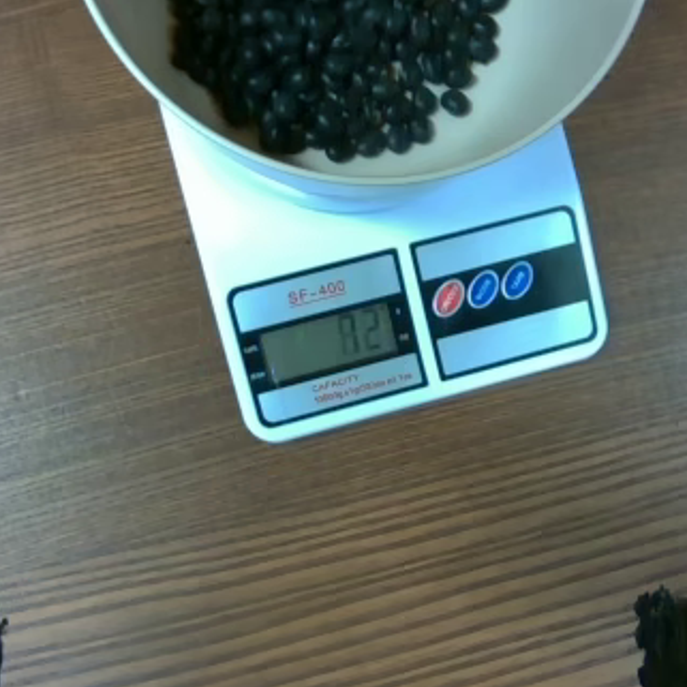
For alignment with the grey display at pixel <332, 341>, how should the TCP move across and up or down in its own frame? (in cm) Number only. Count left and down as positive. [0.2, 3.3]
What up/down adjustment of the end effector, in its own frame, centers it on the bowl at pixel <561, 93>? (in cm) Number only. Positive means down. -5.9
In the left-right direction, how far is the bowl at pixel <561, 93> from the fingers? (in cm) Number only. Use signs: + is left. -6.6
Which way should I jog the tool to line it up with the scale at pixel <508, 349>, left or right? right
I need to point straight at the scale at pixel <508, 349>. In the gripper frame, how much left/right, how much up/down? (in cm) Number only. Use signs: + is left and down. [-6.9, 3.9]
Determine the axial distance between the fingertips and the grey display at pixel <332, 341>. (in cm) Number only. 17.9
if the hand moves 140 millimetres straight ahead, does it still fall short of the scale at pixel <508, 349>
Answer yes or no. yes
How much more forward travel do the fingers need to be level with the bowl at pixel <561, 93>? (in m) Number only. 0.150
